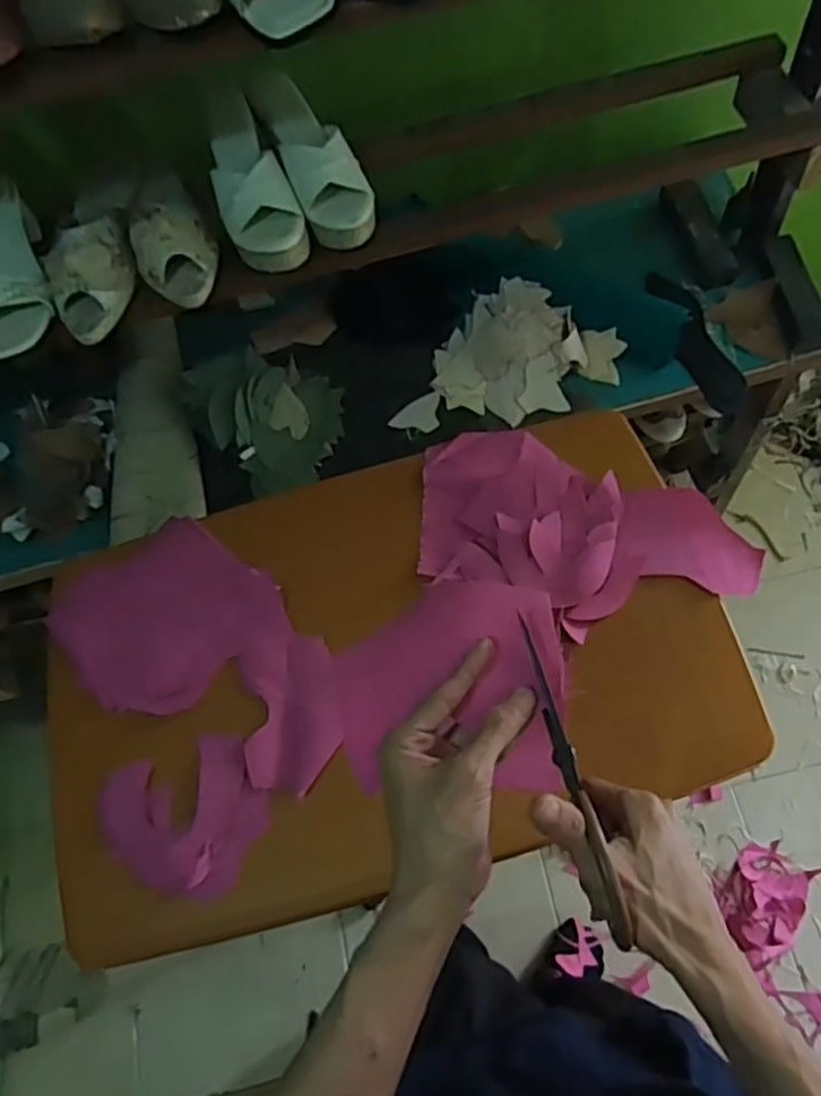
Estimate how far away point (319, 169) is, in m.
0.771
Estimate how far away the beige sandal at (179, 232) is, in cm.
80.5
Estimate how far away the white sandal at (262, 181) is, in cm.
79.9
